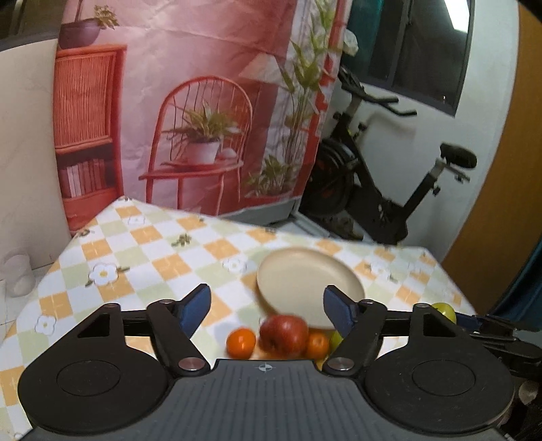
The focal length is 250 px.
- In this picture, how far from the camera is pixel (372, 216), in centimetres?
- 134.4 centimetres, roughly.
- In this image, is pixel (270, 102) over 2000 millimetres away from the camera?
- nope
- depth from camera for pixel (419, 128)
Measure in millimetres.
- About 1222 millimetres from the camera.
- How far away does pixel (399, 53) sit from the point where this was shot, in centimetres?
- Its depth is about 122.3 centimetres.
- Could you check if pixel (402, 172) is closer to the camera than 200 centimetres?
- yep
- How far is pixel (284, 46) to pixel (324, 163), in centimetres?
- It comes to 74.5 centimetres.
